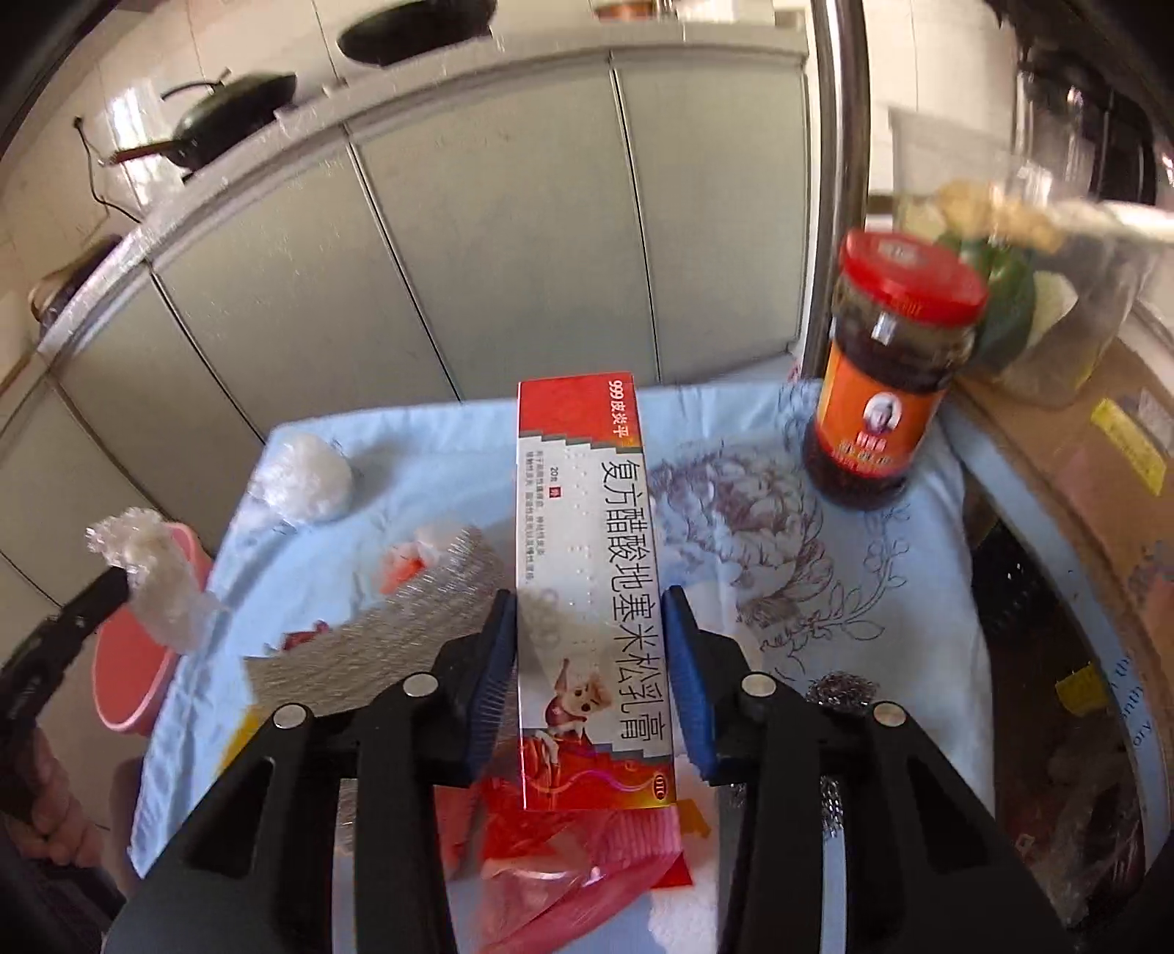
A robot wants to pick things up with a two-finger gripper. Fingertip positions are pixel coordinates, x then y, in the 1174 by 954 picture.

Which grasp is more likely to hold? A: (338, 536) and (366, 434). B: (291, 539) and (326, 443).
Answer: B

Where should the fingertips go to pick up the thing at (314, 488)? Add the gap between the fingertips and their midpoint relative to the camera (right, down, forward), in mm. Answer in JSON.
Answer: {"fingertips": [[296, 542], [340, 437]], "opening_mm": 89, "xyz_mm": [-183, 2, 268]}

